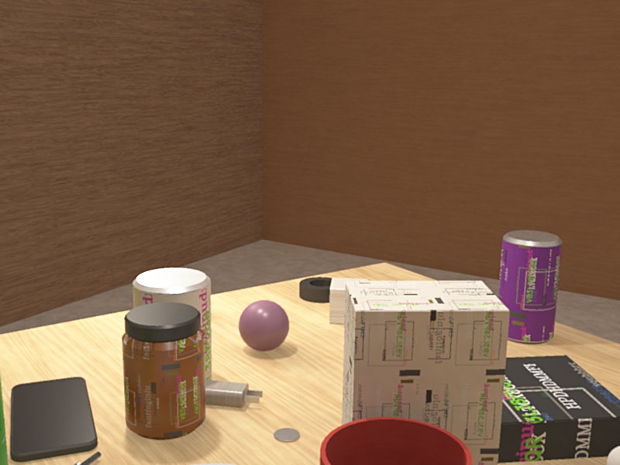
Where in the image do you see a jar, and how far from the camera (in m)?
(163,370), 0.620 m

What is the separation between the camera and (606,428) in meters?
0.62

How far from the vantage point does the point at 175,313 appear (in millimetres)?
645

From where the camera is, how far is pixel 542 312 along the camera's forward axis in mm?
855

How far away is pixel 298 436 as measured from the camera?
2.117ft

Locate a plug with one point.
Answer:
[230, 394]

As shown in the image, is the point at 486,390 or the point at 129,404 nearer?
the point at 486,390

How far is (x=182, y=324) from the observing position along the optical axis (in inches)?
24.49

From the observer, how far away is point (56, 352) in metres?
0.82

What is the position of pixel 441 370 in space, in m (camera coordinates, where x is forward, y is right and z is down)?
(0.487, 0.085, 0.090)

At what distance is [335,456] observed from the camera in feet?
1.53

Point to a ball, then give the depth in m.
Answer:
(263, 325), 0.806 m

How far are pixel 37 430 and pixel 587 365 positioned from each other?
559 millimetres

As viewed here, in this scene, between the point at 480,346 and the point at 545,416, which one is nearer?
the point at 480,346

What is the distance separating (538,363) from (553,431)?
120mm

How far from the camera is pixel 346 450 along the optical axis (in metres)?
0.47

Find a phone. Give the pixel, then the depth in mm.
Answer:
(51,419), 656 mm

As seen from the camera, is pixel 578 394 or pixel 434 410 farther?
pixel 578 394

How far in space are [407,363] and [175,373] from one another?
0.739 feet

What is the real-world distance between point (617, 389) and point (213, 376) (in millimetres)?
407

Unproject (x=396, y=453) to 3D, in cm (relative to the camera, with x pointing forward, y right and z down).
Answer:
(48.6, 5.6, 14.3)
